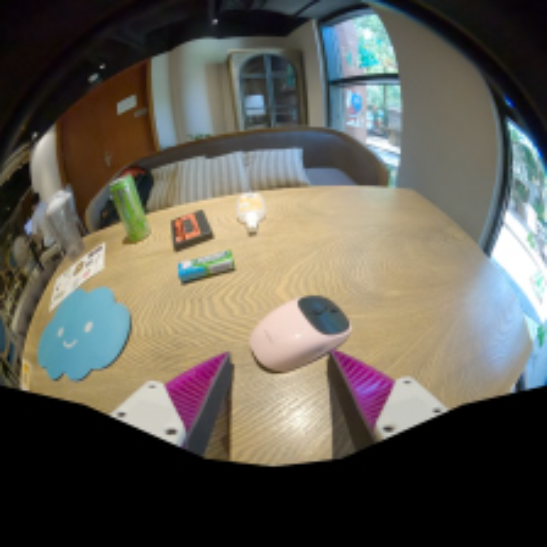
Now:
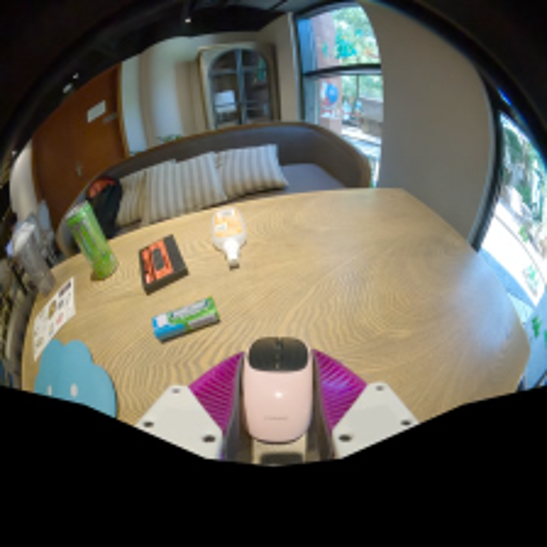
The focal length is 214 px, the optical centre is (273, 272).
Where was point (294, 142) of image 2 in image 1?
[318, 147]
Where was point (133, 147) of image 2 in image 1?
[163, 142]
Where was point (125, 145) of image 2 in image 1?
[156, 139]
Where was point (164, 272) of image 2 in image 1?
[193, 234]
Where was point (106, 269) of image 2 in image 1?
[140, 233]
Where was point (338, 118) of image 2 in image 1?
[362, 126]
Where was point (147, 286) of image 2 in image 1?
[176, 245]
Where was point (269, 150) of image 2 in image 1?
[295, 152]
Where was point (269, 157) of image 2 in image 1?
[294, 159]
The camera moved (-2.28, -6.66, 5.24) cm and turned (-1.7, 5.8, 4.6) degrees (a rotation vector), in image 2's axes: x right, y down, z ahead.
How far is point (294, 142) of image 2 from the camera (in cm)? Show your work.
Same point in image 1: (318, 147)
Lens distortion: too large to triangulate
Depth by eye ≈ 116.2 cm
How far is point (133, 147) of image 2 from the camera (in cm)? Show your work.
Same point in image 1: (163, 142)
Lens distortion: too large to triangulate
Depth by eye ≈ 188.2 cm
